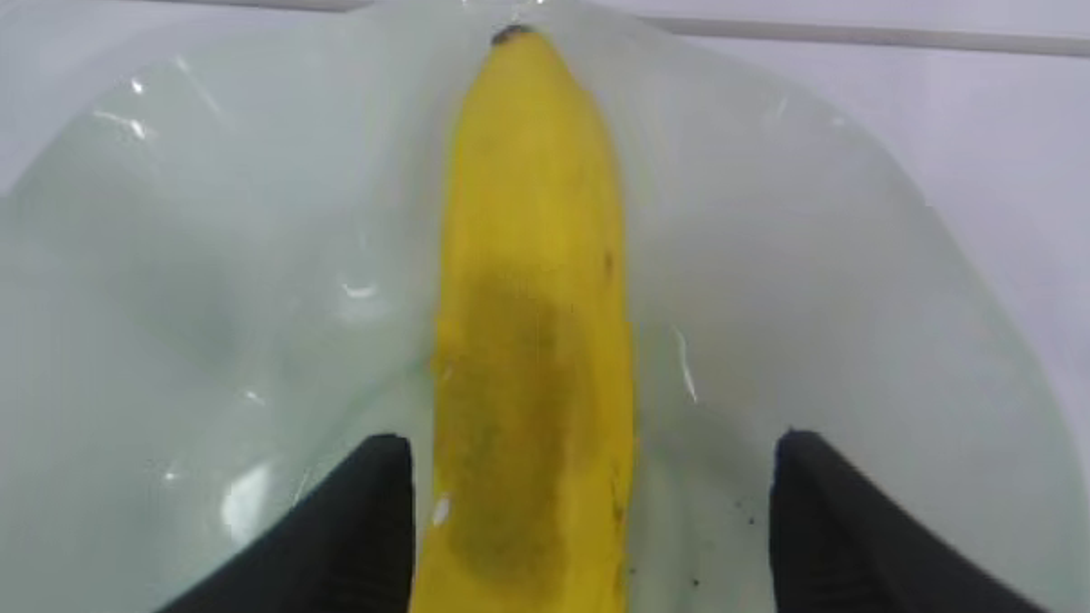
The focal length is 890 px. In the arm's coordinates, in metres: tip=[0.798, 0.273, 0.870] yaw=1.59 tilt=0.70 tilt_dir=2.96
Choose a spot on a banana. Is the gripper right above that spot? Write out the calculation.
Banana: pixel (534, 384)
Spot straight below the gripper: (556, 510)
Error right in the picture ≈ -0.005 m
Error up in the picture ≈ 0.022 m
Picture right, in the arm's axes = (cos(yaw), sin(yaw)) = (cos(1.59), sin(1.59)) = (-0.019, 1.000)
Picture up, in the arm's axes = (-sin(yaw), cos(yaw)) = (-1.000, -0.019)
Move = error right · picture right + error up · picture up = -0.005 · (-0.019, 1.000) + 0.022 · (-1.000, -0.019) = (-0.022, -0.005) m
New position = tip + move = (0.798, 0.273) + (-0.022, -0.005) = (0.776, 0.268) m
Length of the move = √((-0.022)² + (-0.005)²) = 0.023 m
Lined up (within 0.02 m)? 0.023 ≥ 0.02, so no
